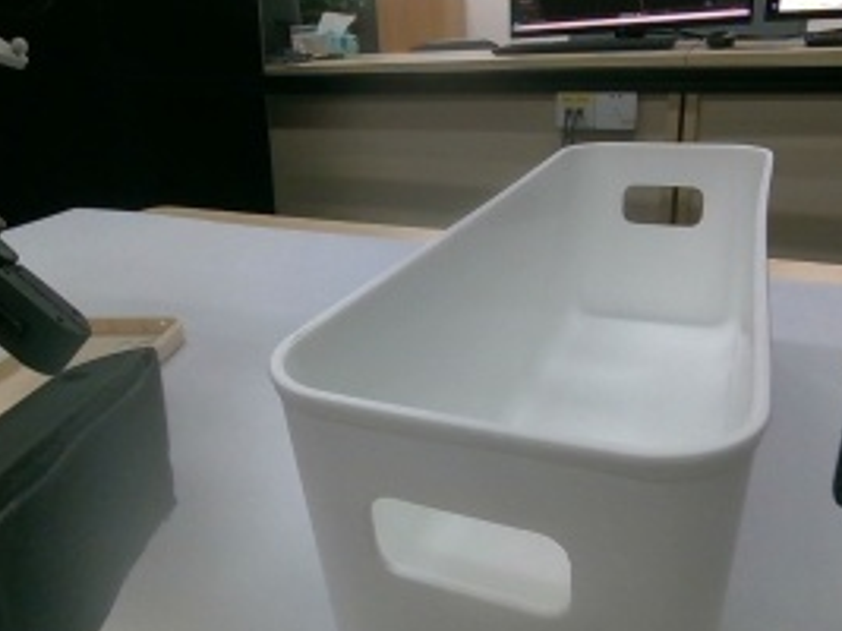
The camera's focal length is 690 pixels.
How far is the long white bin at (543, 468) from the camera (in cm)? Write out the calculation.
Real span ~ 8.9 cm
Edges: (288, 424), (764, 424)
Span in pixels = 764 - 288 = 476 px
Depth = focal length * real span / span in pixels = 690 * 8.9 / 476 = 12.9 cm
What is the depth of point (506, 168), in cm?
161.4
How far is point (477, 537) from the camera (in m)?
0.238
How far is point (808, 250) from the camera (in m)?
1.431
